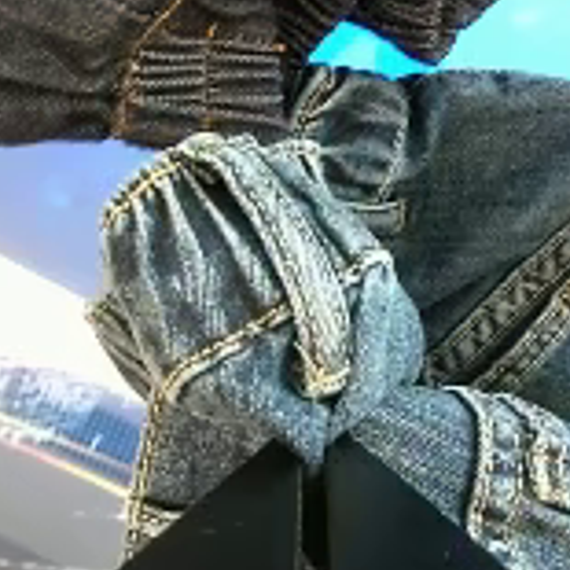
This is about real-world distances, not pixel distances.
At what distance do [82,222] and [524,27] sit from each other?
171mm

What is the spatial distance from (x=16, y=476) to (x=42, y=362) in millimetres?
51

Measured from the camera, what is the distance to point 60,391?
13.80 inches

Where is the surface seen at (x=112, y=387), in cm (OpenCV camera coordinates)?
(-6.7, 4.0, 34.6)

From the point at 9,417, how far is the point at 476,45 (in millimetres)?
228

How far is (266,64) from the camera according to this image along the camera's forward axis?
20.9 cm

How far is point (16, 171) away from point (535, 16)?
7.59 inches

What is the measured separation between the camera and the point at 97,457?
13.90 inches

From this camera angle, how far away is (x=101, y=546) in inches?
14.20

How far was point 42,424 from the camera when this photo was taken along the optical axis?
35.5 cm

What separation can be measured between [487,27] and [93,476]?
225 mm

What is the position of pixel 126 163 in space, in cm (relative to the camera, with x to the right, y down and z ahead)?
(-5.8, -4.4, 32.4)

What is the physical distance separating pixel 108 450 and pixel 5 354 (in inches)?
2.19

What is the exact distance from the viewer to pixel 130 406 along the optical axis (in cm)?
34.6

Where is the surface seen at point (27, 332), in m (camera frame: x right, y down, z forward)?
(-0.101, 0.019, 0.348)

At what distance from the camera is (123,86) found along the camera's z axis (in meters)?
0.210

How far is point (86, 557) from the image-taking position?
36.3cm

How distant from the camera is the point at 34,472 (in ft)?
1.180
